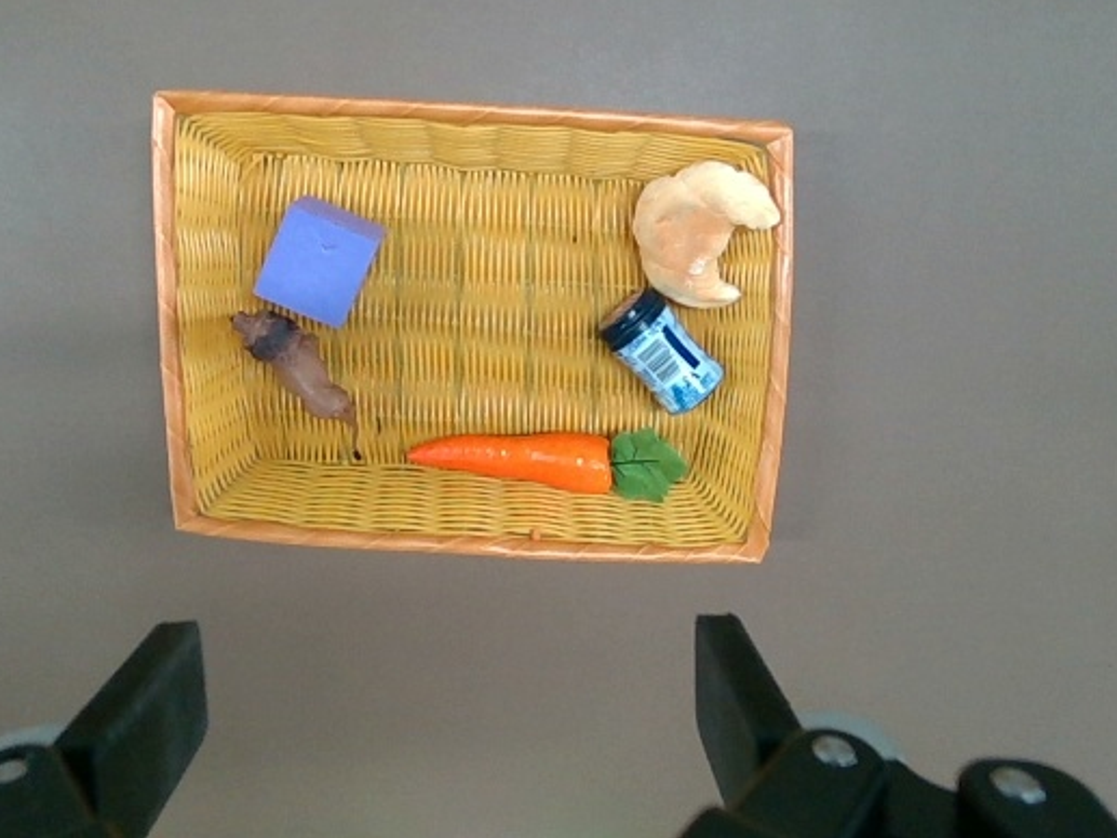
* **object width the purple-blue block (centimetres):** 5.9
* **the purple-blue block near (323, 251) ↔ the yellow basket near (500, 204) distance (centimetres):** 12.5
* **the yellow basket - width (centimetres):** 38.8
